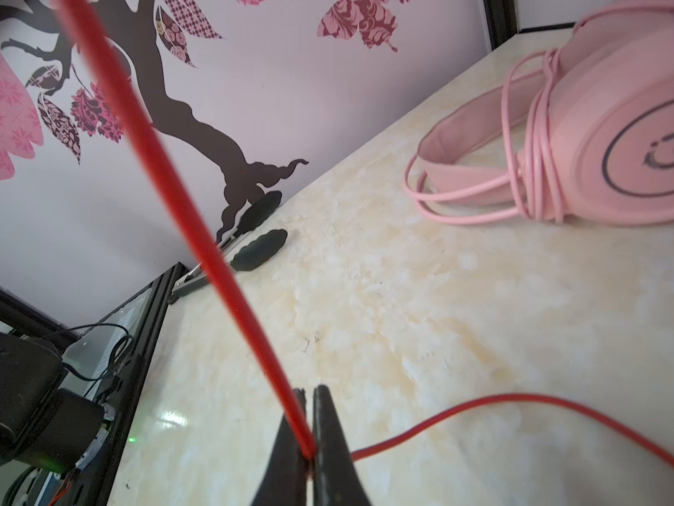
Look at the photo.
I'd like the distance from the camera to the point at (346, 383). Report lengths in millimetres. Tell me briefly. The point at (346, 383) sits 220 millimeters from the camera.
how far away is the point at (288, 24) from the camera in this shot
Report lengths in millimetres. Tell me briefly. The depth of the point at (288, 24) is 428 millimeters.
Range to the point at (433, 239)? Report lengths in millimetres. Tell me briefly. The point at (433, 239) has a depth from the camera of 273 millimeters.
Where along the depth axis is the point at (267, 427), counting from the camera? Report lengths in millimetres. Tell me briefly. The point at (267, 427) has a depth from the camera of 227 millimeters.
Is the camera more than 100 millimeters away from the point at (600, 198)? yes
